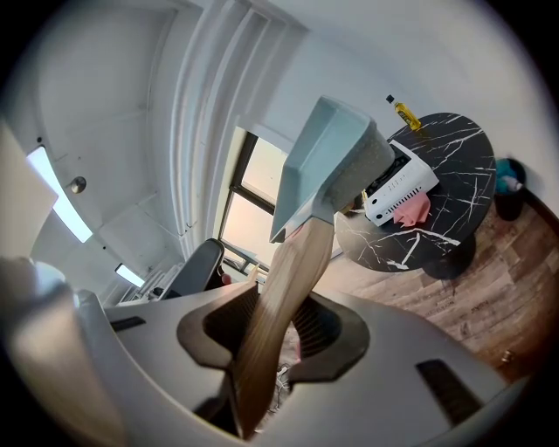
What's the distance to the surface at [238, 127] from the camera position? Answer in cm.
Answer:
105.3 centimetres
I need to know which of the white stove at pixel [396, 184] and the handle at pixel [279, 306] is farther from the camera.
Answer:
The white stove
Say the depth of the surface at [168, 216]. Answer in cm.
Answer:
212.7 centimetres
